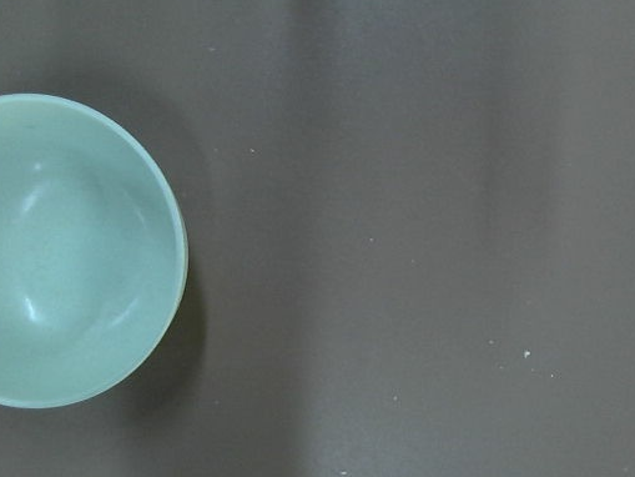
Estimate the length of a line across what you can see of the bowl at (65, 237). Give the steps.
Actual size: about 13.2 cm
Edges: (64, 99), (64, 403)
Size in pixels = 403 - 99 = 304 px
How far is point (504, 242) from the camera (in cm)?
29.6
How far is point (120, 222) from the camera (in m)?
0.300
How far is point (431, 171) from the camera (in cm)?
29.5
